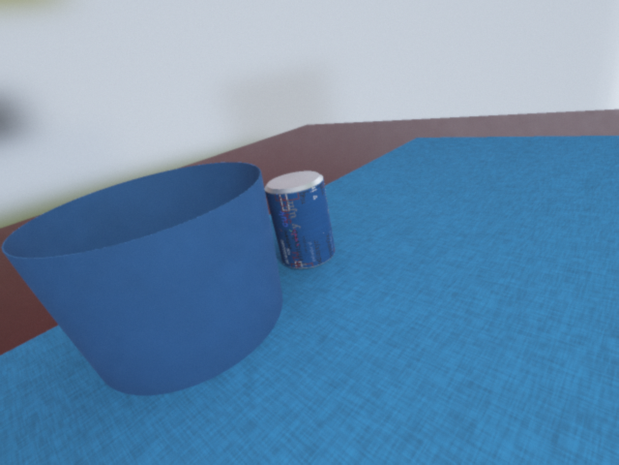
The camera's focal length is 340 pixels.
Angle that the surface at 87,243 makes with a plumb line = 4 deg
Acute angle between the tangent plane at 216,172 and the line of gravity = 3 deg
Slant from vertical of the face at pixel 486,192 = 90 deg
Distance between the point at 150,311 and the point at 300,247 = 20.1 cm
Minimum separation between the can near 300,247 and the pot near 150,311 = 1.8 cm
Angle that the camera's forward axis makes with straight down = 65 deg
